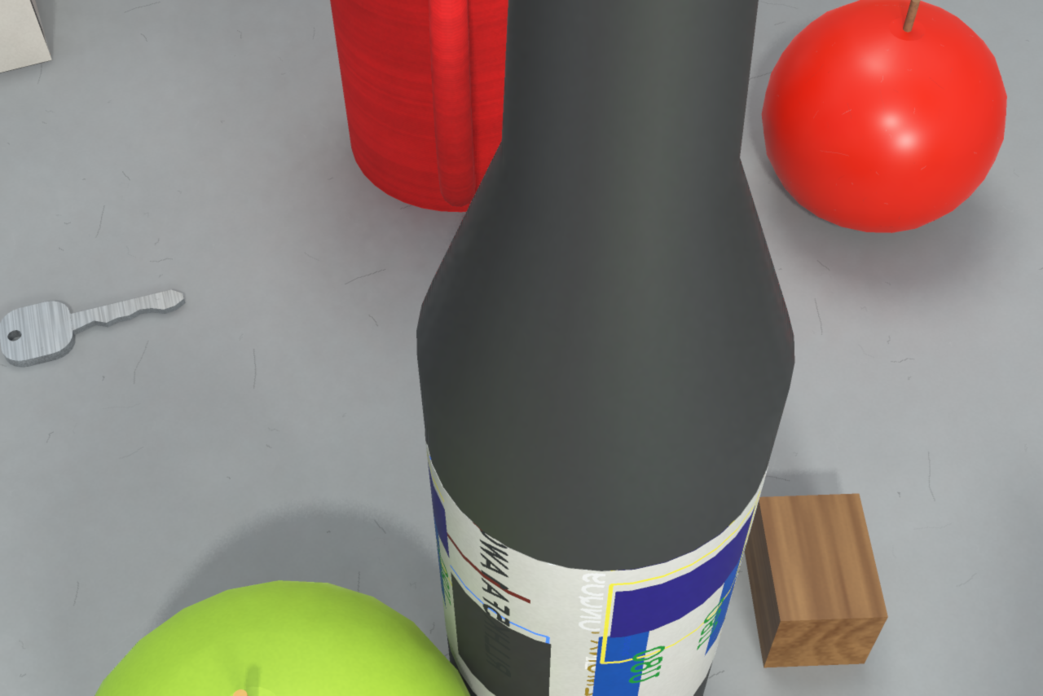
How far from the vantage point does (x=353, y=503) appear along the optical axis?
0.345 m

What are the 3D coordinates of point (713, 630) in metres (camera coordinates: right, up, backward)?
(0.037, -0.055, -0.249)

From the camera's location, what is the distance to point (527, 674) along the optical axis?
0.797ft

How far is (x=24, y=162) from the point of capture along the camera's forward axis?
16.69 inches

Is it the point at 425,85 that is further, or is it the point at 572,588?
the point at 425,85

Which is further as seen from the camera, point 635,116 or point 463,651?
point 463,651

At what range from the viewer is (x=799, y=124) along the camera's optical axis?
1.213 ft

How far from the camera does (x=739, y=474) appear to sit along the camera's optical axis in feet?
0.644

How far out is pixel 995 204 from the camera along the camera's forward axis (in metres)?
0.412

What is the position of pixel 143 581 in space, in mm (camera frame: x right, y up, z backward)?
(-97, -60, -331)

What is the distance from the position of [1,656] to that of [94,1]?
0.850ft

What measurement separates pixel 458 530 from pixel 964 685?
0.527ft

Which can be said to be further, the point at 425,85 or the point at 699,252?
the point at 425,85

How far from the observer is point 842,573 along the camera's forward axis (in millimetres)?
303

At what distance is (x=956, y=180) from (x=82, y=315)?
25.7cm

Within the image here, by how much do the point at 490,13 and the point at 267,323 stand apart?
11.2 centimetres

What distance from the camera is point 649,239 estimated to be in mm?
164
